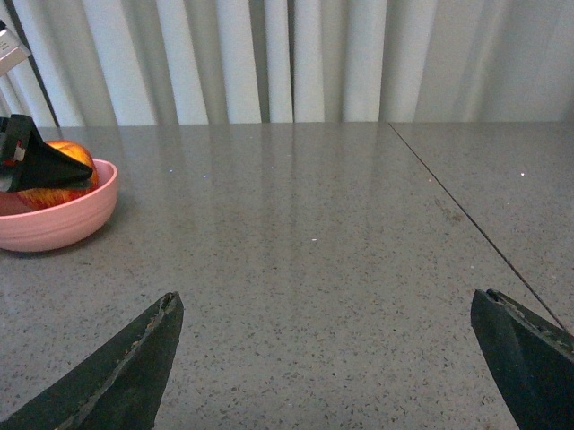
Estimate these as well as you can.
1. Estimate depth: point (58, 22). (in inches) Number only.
24.8
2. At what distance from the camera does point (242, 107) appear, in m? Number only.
0.698
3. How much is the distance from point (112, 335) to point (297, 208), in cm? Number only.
22.8
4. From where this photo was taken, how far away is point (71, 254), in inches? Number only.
13.1
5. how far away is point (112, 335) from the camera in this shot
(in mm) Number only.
247
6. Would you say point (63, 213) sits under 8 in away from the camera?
no
